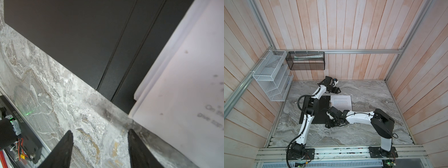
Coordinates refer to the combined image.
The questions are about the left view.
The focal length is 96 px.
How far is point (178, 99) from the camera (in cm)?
7.4
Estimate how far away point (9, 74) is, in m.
0.228
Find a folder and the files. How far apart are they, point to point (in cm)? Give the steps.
Folder: pixel (86, 41), depth ≈ 10.5 cm
Files: pixel (190, 100), depth ≈ 7.0 cm
Gap in the image plane ≈ 9.8 cm
Depth gap = 10.5 - 7.0 = 3.5 cm
Straight-line distance = sqrt(gap in the image plane^2 + depth gap^2) = sqrt(9.8^2 + 3.5^2) = 10.4 cm
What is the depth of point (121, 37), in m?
0.086
